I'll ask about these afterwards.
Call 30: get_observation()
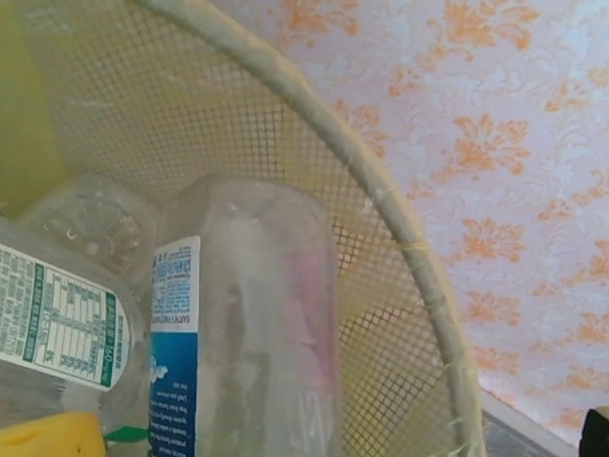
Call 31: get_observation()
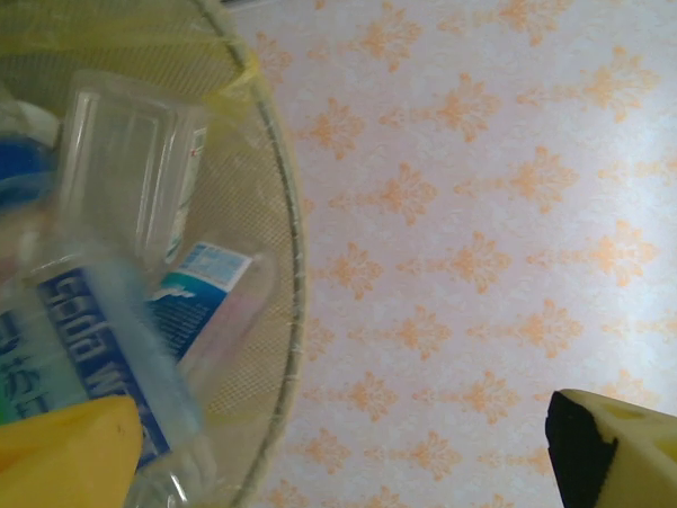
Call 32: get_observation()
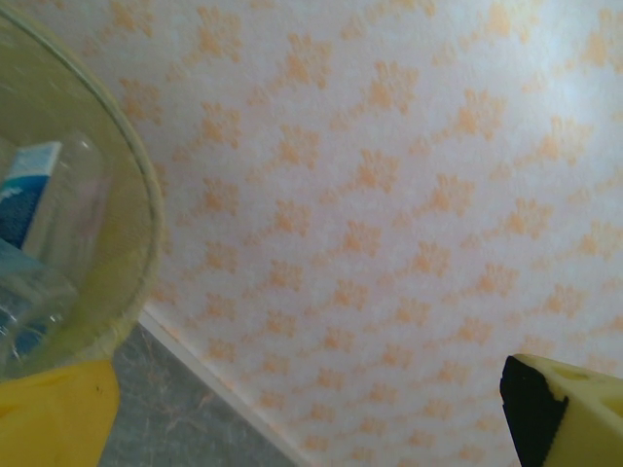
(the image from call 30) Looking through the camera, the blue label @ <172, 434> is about 15.3 cm away.
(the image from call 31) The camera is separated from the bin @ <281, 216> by 31.3 cm.
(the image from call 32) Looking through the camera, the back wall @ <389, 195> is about 45.8 cm away.
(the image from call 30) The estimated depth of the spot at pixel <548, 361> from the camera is 50.1 cm.
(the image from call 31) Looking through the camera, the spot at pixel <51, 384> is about 16.1 cm away.
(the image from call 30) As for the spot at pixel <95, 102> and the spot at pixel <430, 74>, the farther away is the spot at pixel <430, 74>.
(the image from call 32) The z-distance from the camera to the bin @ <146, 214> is 29.3 cm.
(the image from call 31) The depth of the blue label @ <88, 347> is 16.7 cm.
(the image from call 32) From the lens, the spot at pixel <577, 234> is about 45.2 cm away.
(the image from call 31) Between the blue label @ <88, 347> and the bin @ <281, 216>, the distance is 16.8 cm.
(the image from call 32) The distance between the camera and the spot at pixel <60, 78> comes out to 28.8 cm.
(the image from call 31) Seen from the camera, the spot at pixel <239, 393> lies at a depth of 27.2 cm.
